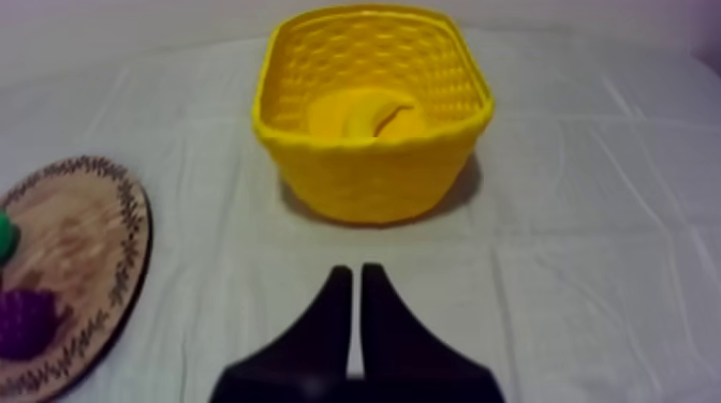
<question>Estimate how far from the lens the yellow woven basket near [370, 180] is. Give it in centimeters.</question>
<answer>It's 29.2 cm away.</answer>
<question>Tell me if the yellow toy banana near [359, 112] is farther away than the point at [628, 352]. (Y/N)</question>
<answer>Y</answer>
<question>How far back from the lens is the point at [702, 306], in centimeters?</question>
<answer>28.5 cm or so.</answer>
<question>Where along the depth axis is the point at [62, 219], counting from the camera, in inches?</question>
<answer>Approximately 14.1 in.</answer>
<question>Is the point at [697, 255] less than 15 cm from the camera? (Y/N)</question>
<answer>N</answer>
